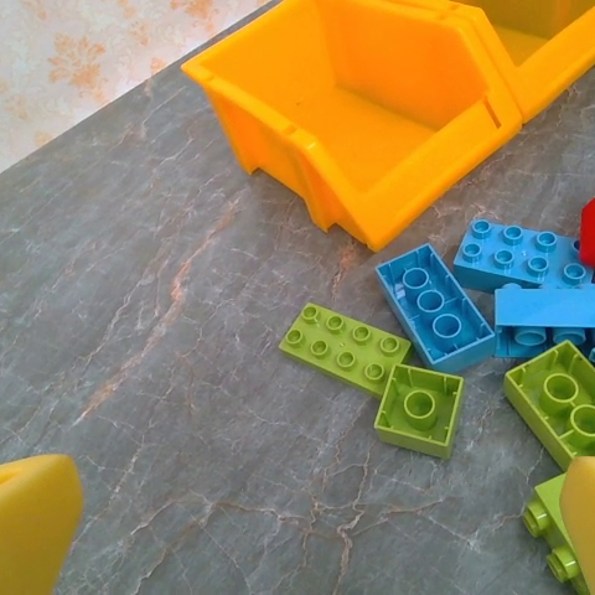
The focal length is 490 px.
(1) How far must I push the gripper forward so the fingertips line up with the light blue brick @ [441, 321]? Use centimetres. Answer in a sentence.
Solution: The approach-axis offset between the TCP and the light blue brick @ [441, 321] is 13.7 centimetres.
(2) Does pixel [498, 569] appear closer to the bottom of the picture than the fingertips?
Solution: Yes.
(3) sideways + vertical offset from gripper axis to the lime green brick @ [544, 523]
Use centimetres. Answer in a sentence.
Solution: It's 8.0 centimetres right and 7.5 centimetres down in the gripper's frame.
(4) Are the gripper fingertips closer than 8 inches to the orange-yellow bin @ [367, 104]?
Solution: No
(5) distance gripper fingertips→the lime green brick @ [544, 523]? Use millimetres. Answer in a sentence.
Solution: Distance from the claw tips to the lime green brick @ [544, 523] is estimated at 121 millimetres.
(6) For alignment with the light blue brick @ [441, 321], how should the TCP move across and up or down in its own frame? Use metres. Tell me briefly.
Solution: The gripper should go 0.058 metres right and 0.040 metres down.
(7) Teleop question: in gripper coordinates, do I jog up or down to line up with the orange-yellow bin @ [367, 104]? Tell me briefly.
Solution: It's up in the gripper's frame.
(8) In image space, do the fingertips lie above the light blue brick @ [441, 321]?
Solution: No.
